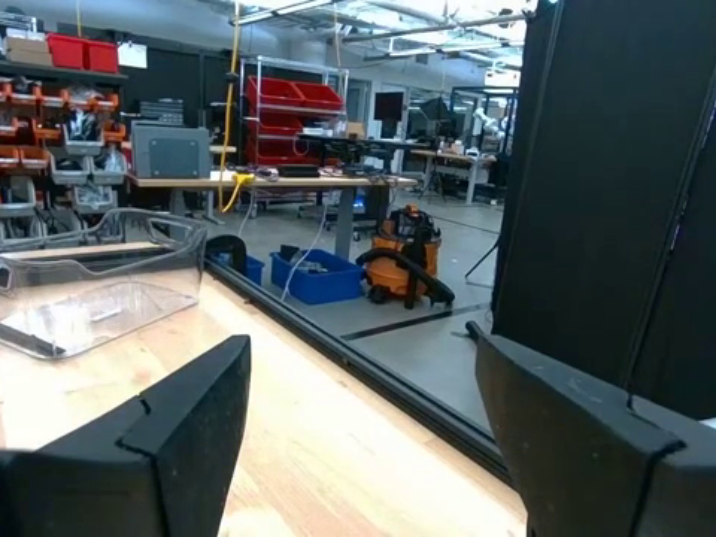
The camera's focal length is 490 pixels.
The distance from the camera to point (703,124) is 5.1 ft.
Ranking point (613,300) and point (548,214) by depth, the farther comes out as point (548,214).
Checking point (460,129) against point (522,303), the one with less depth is point (522,303).
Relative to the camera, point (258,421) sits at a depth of 1.3 ft.
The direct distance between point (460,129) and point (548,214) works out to 10.2 ft.
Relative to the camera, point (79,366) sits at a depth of 1.5 ft.
